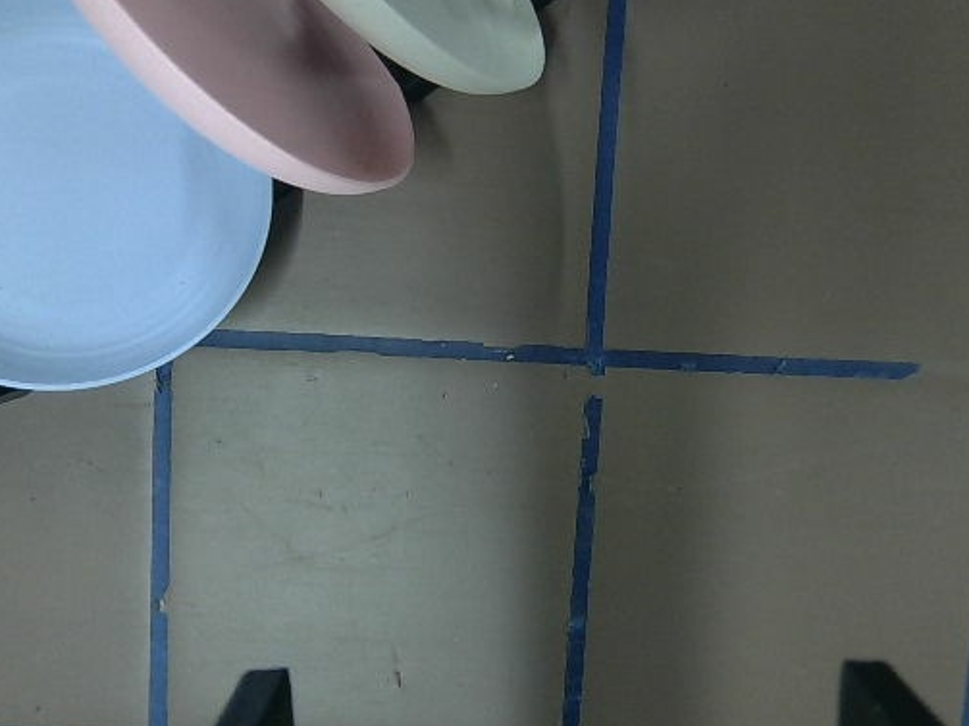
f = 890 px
The planar move that aligns the end effector with the blue plate at 51,181 is 24 cm to the left and 12 cm up.
The approach depth from the fingertips to the blue plate at 51,181 is about 32 cm.
